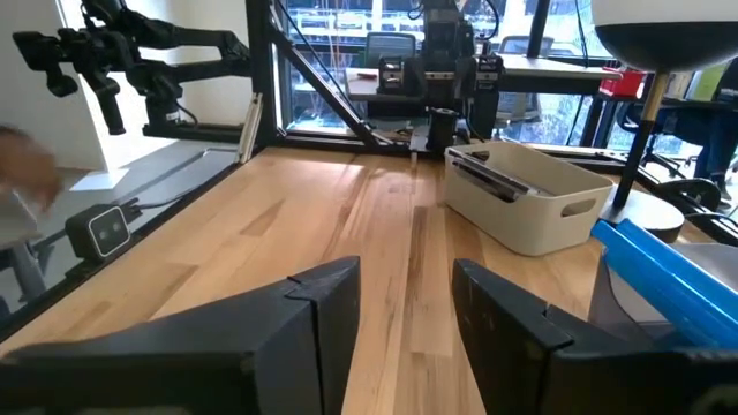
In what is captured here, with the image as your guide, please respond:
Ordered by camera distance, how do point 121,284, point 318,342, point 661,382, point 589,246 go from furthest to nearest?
1. point 589,246
2. point 121,284
3. point 318,342
4. point 661,382

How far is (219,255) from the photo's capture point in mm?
415

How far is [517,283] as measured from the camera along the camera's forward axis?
0.40 meters

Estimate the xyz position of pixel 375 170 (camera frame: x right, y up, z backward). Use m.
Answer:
(0.004, 0.069, -0.687)

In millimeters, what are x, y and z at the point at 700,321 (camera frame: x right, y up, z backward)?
(181, -63, -204)

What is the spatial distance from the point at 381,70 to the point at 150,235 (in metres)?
0.40

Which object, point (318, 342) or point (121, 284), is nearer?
point (318, 342)

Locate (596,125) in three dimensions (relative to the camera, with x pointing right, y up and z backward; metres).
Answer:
(1.507, 0.555, -2.496)

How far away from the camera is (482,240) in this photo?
474 mm

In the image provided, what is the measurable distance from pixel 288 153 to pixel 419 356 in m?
0.54

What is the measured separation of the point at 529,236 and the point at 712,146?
2.56 meters

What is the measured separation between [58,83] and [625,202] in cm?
81.1

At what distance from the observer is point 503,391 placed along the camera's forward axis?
7.4 cm

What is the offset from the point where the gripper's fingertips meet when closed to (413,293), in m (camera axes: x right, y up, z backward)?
(0.030, -0.068, -0.265)

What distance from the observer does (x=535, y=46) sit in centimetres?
146.4

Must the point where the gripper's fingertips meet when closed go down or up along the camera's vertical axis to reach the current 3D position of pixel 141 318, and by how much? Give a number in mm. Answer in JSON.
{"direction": "down", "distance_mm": 78}

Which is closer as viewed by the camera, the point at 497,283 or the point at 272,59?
the point at 497,283

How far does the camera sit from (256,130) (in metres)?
0.71

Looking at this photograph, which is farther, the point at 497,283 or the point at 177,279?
the point at 177,279

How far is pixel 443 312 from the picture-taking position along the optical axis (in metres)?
0.35

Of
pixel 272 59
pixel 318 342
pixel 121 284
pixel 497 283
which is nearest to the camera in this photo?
pixel 318 342

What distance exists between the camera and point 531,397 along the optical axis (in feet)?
0.21

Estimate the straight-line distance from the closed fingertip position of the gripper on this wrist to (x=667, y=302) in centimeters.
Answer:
20.7

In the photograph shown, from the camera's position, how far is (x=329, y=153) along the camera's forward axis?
759 millimetres

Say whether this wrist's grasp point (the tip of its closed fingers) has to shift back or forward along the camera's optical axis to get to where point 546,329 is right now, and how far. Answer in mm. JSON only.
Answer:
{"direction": "back", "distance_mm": 45}

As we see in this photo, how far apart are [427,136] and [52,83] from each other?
2.074ft

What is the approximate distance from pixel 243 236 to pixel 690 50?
1.750 feet
